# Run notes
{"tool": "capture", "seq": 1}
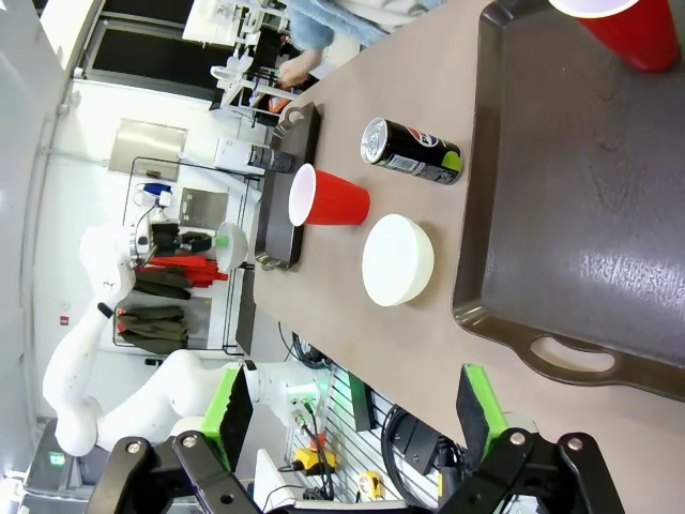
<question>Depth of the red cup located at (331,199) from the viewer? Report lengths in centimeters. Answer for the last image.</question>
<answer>roughly 56.4 cm</answer>
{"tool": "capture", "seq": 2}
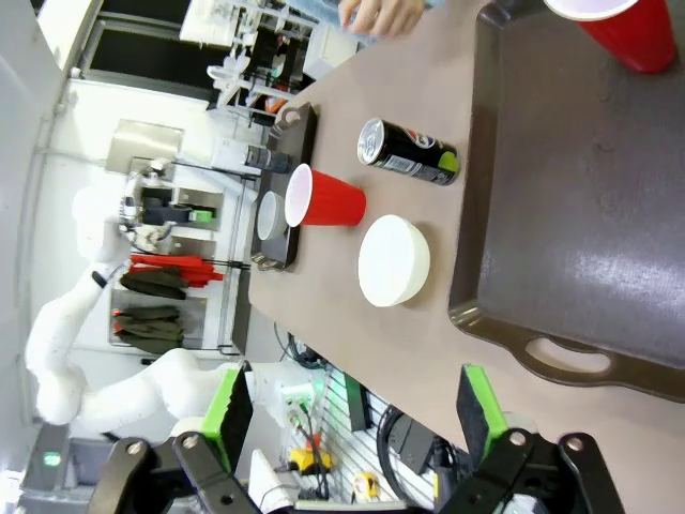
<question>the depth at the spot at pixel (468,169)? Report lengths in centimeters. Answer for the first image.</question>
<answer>roughly 43.0 cm</answer>
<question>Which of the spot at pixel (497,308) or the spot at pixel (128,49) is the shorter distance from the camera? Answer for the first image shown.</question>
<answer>the spot at pixel (497,308)</answer>
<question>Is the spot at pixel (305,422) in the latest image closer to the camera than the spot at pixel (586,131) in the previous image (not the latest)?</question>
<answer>nope</answer>
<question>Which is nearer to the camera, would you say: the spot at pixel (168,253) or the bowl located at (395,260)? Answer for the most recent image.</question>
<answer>the bowl located at (395,260)</answer>
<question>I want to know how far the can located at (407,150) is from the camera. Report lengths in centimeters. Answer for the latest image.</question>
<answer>roughly 40.0 cm</answer>
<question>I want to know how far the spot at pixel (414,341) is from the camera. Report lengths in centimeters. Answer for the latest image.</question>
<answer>roughly 48.1 cm</answer>
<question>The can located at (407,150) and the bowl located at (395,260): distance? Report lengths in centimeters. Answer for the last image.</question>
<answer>roughly 13.1 cm</answer>
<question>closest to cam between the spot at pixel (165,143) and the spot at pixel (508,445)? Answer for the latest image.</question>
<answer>the spot at pixel (508,445)</answer>
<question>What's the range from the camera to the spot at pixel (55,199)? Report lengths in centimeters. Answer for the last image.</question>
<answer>roughly 301.7 cm</answer>
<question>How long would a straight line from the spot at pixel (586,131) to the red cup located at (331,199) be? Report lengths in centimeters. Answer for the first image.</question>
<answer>roughly 36.4 cm</answer>
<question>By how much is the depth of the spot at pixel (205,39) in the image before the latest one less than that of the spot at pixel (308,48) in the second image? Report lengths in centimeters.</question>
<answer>37.8 cm</answer>
